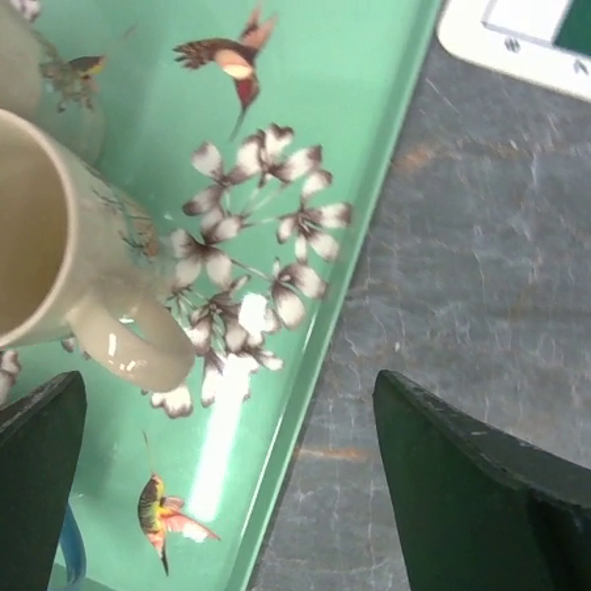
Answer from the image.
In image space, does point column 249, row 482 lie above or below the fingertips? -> below
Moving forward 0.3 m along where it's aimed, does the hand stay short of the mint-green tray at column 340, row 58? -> no
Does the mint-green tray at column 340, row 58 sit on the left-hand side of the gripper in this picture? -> no
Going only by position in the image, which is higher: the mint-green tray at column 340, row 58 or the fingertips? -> the mint-green tray at column 340, row 58
